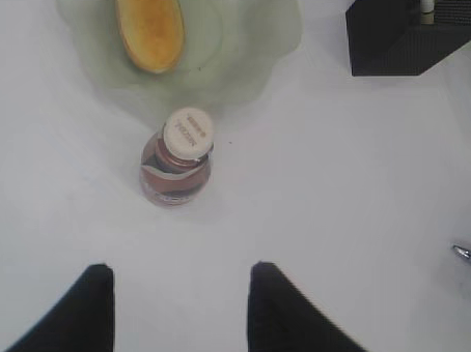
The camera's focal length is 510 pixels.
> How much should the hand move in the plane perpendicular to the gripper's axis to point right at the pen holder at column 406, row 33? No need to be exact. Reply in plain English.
Before approaching the pen holder, the arm must first move 189 millimeters right and 22 millimeters up.
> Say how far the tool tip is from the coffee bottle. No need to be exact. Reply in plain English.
The coffee bottle is located 205 millimeters from the end effector's fingertips.
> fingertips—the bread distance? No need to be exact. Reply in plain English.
The gap from the gripper tips to the bread is around 363 millimeters.
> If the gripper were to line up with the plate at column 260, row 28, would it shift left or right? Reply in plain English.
To bring the tool in line with the plate, nudge it right.
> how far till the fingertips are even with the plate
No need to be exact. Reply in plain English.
The axial distance from the jaws to the plate is 403 millimeters.
